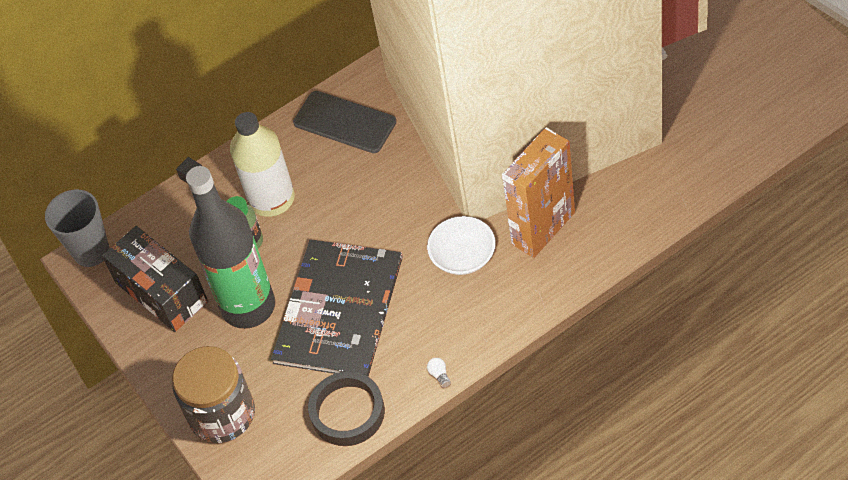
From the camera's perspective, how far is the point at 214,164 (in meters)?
2.50

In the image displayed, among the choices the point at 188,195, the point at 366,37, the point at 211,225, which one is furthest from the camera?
the point at 366,37

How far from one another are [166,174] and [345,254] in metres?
0.70

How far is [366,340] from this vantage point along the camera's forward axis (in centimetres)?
230.0

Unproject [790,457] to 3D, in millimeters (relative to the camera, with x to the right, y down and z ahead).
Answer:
(634, 376, 3021)

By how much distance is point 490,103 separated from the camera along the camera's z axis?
2204 mm

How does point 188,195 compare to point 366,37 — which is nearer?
point 188,195

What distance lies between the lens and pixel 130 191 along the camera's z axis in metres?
2.95

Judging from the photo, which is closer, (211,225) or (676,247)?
(211,225)

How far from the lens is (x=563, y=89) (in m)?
2.24

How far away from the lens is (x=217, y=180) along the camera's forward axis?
248.9cm

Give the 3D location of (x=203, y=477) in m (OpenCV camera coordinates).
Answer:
(-0.281, 0.303, 2.231)

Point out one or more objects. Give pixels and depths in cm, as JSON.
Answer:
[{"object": "phone", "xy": [345, 121], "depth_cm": 251.0}, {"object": "box", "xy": [155, 278], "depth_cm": 232.1}]

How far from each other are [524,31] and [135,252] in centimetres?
61.9

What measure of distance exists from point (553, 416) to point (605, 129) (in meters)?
0.90

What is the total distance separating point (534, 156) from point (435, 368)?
301 millimetres

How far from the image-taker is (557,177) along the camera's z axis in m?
2.28

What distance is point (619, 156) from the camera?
2.42 meters
